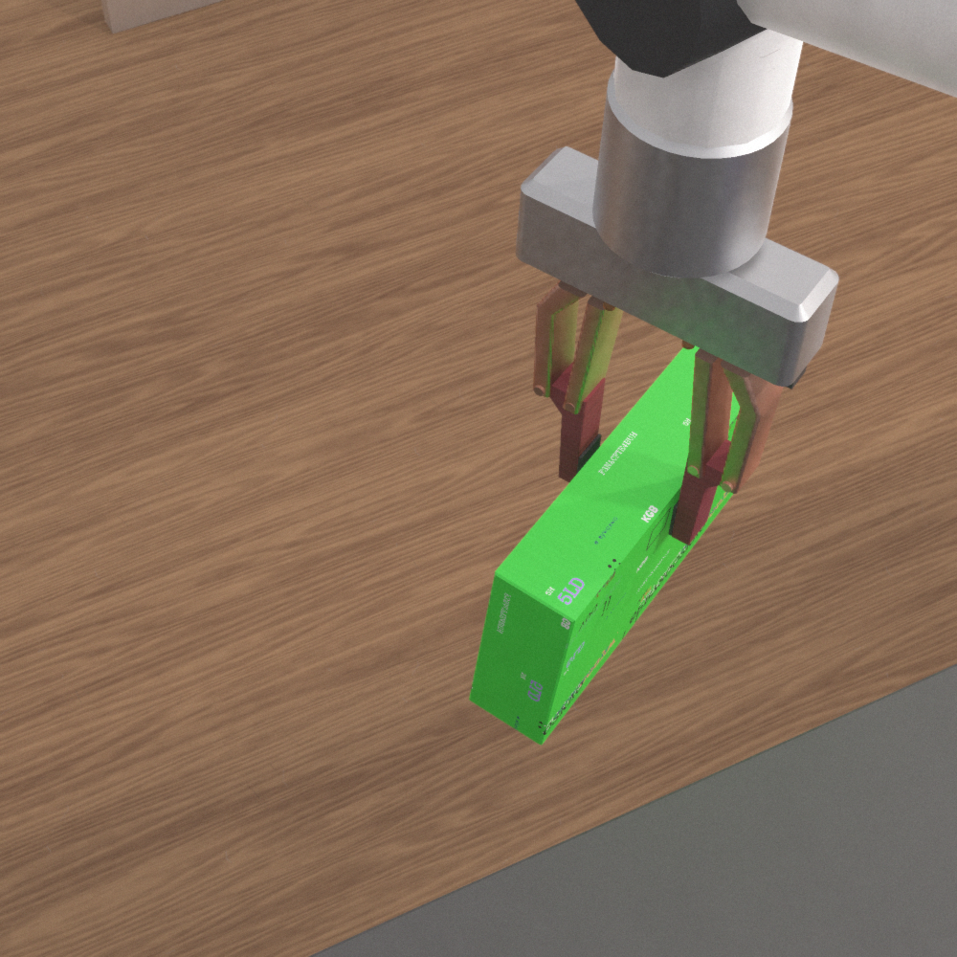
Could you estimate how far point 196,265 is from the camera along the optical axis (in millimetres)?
2395

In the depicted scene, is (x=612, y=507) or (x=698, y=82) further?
(x=612, y=507)

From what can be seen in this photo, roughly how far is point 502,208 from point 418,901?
3.143 feet

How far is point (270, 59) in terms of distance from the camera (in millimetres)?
2643

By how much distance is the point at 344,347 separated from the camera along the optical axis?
2.305 meters

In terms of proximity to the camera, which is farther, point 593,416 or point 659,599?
point 659,599

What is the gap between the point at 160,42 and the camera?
8.756ft

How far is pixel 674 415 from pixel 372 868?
45.19 inches

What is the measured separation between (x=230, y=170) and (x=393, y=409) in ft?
1.519

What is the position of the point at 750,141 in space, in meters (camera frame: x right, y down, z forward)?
(0.089, -0.110, 0.640)

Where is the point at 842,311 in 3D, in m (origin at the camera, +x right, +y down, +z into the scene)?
(0.434, -0.199, 2.335)

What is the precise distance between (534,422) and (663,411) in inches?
55.72

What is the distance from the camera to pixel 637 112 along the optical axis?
64.0 centimetres

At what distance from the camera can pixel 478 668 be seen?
0.808 m

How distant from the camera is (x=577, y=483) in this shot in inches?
30.94

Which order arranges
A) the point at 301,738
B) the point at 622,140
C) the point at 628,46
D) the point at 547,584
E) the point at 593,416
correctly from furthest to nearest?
the point at 301,738 > the point at 593,416 > the point at 547,584 > the point at 622,140 > the point at 628,46

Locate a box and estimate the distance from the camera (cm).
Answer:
(590, 563), 76.3 cm

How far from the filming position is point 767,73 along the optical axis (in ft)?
2.034
